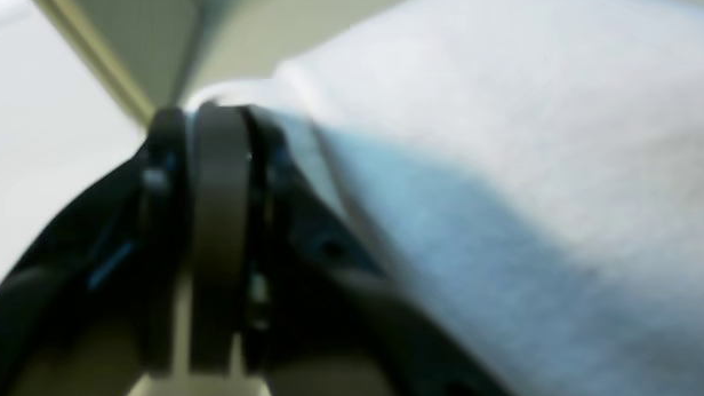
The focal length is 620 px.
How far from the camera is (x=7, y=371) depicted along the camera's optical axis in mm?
59

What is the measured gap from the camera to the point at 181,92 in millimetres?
432

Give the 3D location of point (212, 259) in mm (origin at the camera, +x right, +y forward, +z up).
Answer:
(-22, 93, -9)

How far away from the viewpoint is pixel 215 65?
0.432 metres

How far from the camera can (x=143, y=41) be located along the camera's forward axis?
0.390 metres

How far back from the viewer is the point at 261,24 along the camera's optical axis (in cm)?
44.0

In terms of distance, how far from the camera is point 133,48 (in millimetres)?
378

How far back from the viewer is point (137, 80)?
0.386m

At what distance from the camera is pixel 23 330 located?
64 millimetres

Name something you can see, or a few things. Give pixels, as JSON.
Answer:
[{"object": "t-shirt", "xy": [616, 203]}]
